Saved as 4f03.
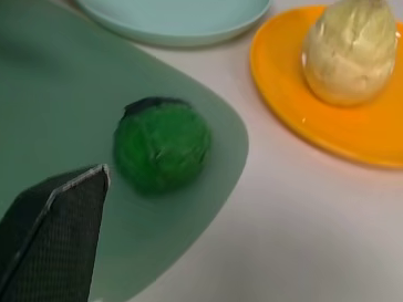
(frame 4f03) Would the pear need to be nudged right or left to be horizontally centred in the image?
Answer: Left.
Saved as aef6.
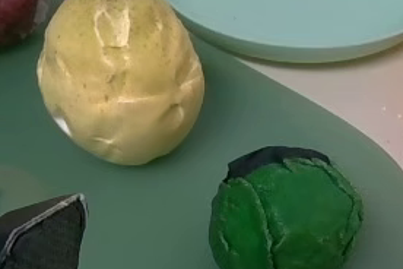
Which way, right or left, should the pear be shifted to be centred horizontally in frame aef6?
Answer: Right.
